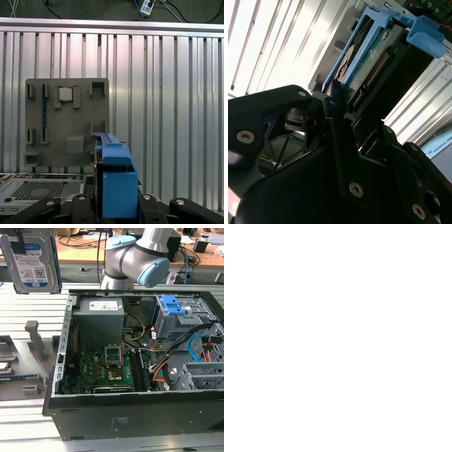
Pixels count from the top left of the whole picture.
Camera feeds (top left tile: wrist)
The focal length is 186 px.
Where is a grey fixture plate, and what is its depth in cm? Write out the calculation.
Pixel: (67, 154)
Endpoints: (64, 78), (64, 166)
Size in pixels = 166 - 78 = 88 px
Real size ≈ 21.8 cm
Distance from the camera = focal length × real size / size in pixels = 186 × 21.8 / 88 = 46.1 cm
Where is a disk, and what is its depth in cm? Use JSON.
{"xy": [116, 182], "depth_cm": 10.8}
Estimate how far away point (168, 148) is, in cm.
47.7
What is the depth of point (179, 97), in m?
0.48
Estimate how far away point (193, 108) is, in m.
0.48
